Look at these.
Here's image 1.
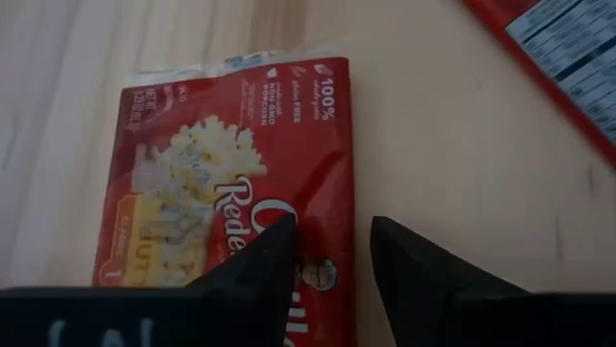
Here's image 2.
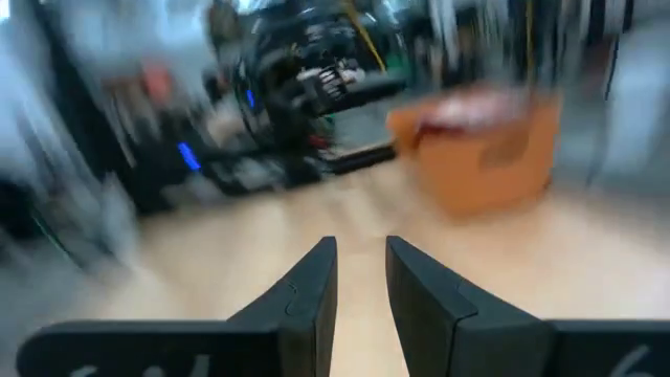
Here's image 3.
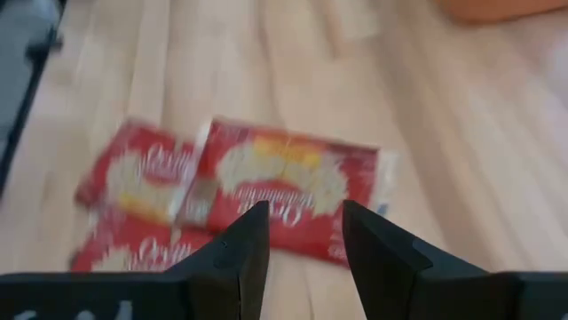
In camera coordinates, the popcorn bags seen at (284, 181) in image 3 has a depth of 0.25 m.
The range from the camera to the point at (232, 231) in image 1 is 0.11 m.
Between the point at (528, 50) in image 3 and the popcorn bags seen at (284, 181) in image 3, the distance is 0.29 m.
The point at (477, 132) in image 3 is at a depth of 0.26 m.
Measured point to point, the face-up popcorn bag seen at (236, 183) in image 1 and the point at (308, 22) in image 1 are 0.08 m apart.
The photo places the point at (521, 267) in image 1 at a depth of 0.10 m.
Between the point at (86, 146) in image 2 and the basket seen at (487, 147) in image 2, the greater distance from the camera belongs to the point at (86, 146) in image 2.
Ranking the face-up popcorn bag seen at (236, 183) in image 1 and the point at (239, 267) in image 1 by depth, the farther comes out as the face-up popcorn bag seen at (236, 183) in image 1.
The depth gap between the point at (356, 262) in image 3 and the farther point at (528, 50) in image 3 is 0.20 m.
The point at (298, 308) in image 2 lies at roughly 0.06 m from the camera.
